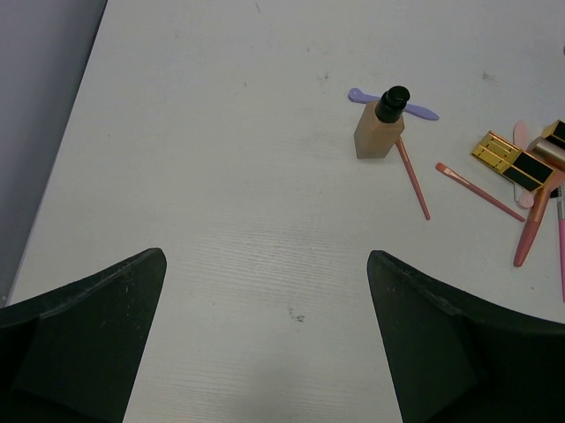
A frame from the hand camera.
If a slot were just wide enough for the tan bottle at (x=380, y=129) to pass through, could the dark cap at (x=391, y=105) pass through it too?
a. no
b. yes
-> b. yes
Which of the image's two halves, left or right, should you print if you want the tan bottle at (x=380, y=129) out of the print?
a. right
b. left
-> b. left
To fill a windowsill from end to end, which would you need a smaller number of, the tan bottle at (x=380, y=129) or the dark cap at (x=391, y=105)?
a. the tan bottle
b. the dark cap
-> a. the tan bottle
